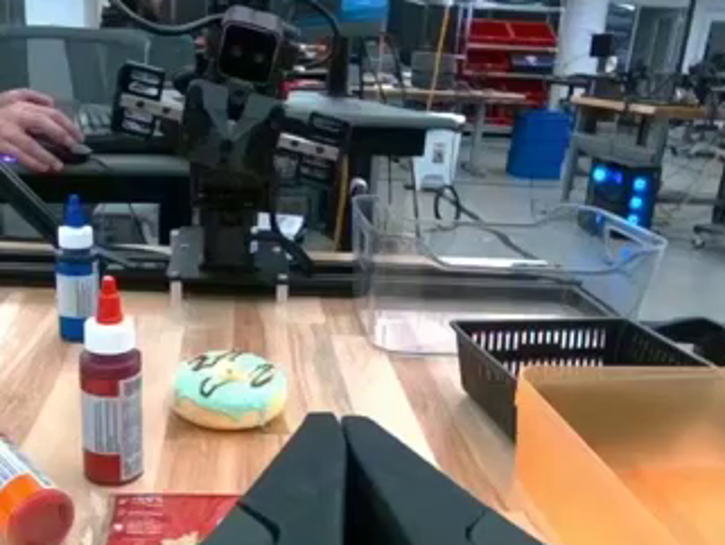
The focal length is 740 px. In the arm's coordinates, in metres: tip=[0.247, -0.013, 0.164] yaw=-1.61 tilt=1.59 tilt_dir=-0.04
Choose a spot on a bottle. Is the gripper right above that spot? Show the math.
Bottle: at (107, 358)
Spot straight below the gripper: below the image
Gap right in the image: about -0.095 m
Gap up in the image: about 0.270 m
Image right, in the arm's axes = (cos(yaw), sin(yaw)) = (cos(-1.61), sin(-1.61)) = (-0.039, -0.999)
Image up, in the arm's axes = (-sin(yaw), cos(yaw)) = (0.999, -0.039)
Move = gap right * image right + gap up * image up = -0.095 * (-0.039, -0.999) + 0.270 * (0.999, -0.039) = (0.273, 0.084) m
Goal = tip + move = (0.247, -0.013) + (0.273, 0.084) = (0.520, 0.071) m
Length of the move = sqrt(0.273^2 + 0.084^2) = 0.286 m
Lined up (within 0.02 m)? 0.286 >= 0.02, so no
